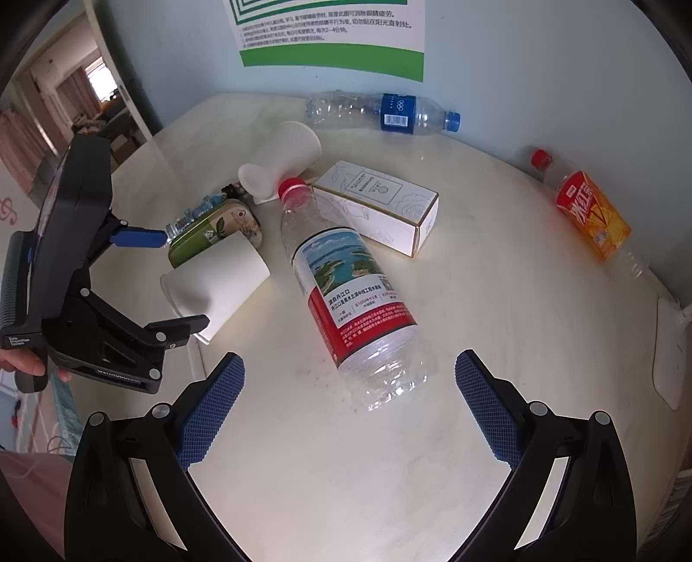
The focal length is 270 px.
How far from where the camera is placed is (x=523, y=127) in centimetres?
25.2

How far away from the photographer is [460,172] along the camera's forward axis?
0.298 metres

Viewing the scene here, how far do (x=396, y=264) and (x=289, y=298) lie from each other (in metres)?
0.102

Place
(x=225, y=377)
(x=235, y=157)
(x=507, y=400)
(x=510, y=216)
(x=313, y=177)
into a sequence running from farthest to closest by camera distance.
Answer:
(x=235, y=157), (x=313, y=177), (x=510, y=216), (x=225, y=377), (x=507, y=400)

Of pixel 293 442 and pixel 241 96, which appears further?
pixel 241 96

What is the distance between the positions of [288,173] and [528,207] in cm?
28.7

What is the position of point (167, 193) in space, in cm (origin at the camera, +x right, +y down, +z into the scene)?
(-30.7, -15.0, 35.4)

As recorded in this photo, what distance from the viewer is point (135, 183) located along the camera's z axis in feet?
1.326

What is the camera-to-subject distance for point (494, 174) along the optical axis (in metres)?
0.295

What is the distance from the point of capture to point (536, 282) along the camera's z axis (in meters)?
0.216

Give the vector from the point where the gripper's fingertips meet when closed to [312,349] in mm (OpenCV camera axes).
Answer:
(-31, 18, 83)

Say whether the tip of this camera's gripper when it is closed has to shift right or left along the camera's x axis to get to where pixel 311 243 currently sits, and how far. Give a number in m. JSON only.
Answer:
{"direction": "left", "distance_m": 0.028}

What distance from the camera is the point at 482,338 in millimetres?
200

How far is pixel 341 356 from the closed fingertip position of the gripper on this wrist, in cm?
2.9

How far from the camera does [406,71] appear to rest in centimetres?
30.0

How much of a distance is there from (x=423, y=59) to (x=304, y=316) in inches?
14.81

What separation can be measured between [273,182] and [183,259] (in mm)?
120

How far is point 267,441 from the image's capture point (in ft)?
0.583

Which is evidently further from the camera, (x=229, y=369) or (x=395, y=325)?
(x=395, y=325)

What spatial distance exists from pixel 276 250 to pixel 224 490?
239mm

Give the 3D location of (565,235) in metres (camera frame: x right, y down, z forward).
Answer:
(0.259, -0.056, 0.238)

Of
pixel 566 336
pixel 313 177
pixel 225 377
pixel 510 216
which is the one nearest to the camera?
pixel 225 377

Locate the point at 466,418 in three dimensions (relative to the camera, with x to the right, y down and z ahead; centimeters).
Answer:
(9.0, 10.4, 17.1)

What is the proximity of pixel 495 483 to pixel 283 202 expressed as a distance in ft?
1.026

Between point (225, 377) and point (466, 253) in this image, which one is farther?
point (466, 253)

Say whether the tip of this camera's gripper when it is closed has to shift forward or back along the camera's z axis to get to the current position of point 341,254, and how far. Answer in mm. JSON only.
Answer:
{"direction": "forward", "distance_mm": 49}

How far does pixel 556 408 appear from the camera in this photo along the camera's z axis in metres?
0.158
